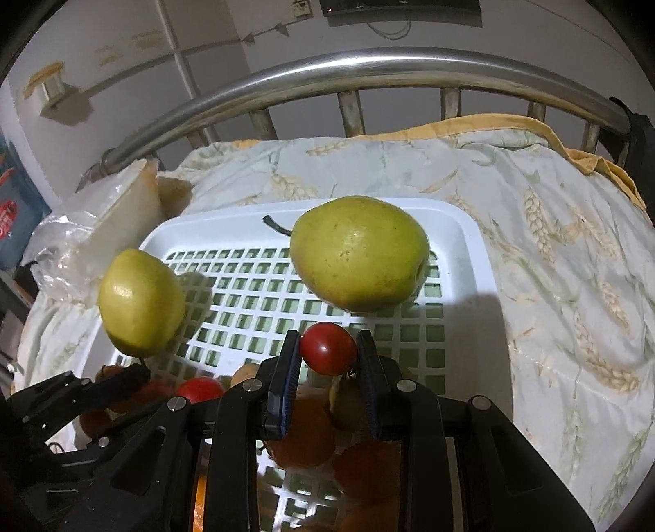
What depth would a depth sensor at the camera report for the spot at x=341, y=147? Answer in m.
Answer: 0.285
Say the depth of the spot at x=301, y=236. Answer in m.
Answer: 0.133
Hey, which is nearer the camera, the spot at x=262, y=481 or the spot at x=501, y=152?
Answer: spot at x=262, y=481
